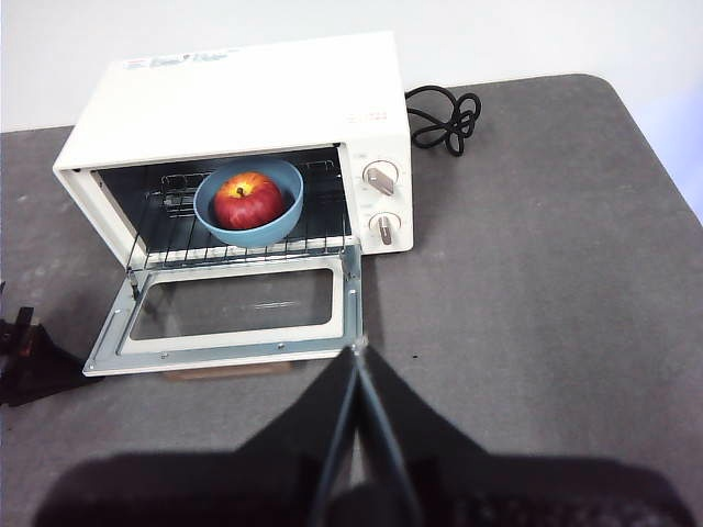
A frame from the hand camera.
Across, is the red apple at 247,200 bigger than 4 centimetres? Yes.
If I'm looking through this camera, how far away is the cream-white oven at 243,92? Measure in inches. 21.4 inches or so.
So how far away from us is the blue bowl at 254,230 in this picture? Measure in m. Its depth is about 0.505 metres.
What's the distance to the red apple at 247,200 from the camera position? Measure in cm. Approximately 52.1 centimetres.
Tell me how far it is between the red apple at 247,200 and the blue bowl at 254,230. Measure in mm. That's roughly 38 millimetres.
